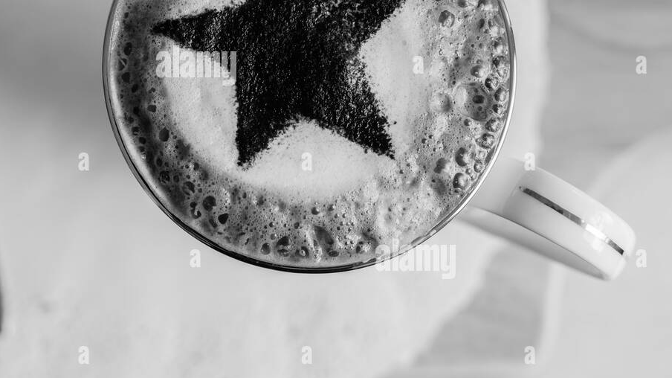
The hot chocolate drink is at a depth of 0.22 metres.
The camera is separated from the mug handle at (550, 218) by 0.22 metres.
